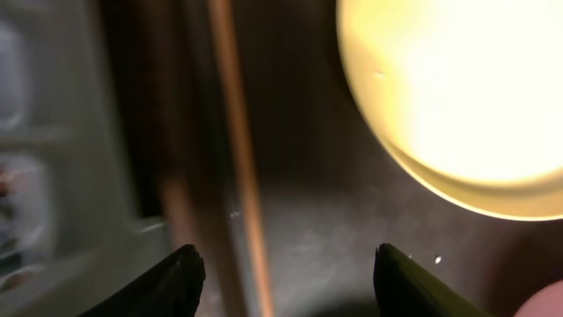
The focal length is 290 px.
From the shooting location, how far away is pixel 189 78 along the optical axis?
5.62 inches

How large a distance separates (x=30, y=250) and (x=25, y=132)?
57 mm

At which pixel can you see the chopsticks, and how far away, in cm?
(239, 158), 14.5 cm

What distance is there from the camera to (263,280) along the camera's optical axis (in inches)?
5.80

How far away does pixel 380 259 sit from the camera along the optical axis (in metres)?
0.090

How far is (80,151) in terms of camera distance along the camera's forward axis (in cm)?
13.8

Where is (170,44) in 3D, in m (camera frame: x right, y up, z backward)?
(-0.057, 0.057, -0.142)

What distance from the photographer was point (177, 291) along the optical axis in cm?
7.6

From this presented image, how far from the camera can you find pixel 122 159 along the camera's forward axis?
0.141 meters

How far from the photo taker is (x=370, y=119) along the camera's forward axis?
0.464ft

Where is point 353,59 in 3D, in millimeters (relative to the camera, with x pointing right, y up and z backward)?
(35, 50, -144)

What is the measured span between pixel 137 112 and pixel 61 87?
0.037 meters

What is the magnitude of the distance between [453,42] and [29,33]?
210mm

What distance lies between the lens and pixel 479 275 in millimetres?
154

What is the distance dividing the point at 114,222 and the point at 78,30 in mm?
95
